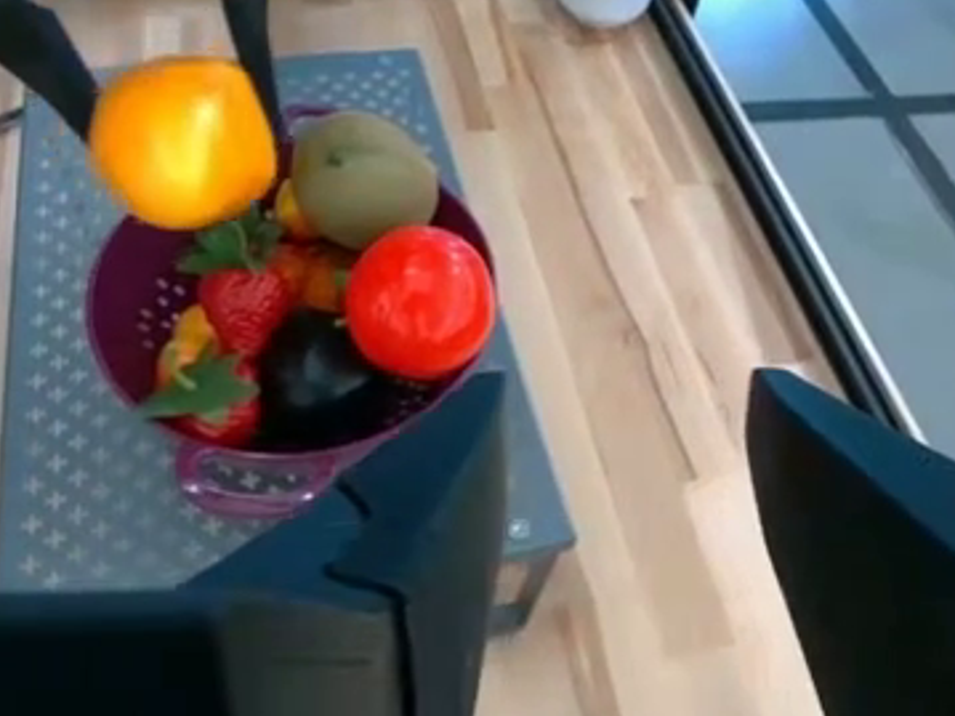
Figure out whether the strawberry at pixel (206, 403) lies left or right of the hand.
left

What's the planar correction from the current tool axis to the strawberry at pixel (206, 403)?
left 13.1 cm and down 8.8 cm

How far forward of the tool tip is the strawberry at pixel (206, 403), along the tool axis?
15.8 cm

